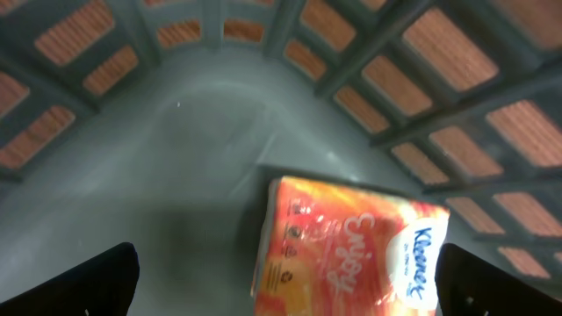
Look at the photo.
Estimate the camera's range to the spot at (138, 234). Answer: About 13.3 centimetres
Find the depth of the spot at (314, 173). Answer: About 15.0 centimetres
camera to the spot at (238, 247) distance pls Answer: About 13.9 centimetres
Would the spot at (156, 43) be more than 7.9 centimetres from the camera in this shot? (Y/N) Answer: Y
